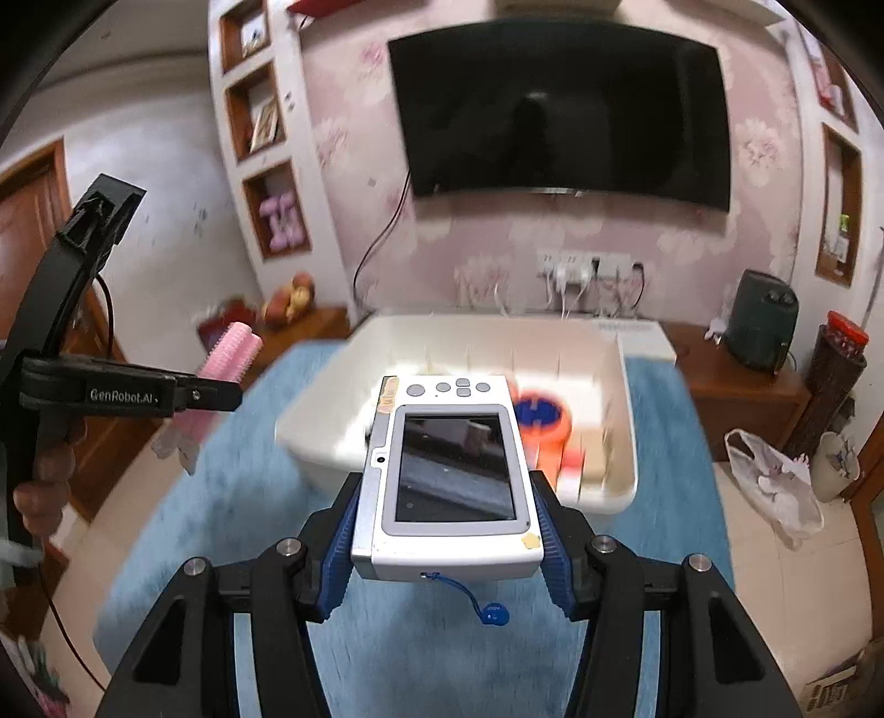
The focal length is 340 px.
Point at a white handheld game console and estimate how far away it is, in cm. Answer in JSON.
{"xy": [446, 500], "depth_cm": 9.6}
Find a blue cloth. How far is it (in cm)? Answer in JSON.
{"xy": [403, 649], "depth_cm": 20.1}
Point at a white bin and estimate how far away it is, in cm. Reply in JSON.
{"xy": [569, 360], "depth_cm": 40.0}
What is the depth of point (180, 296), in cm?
172.3
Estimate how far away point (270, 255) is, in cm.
120.5
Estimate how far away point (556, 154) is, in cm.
79.3
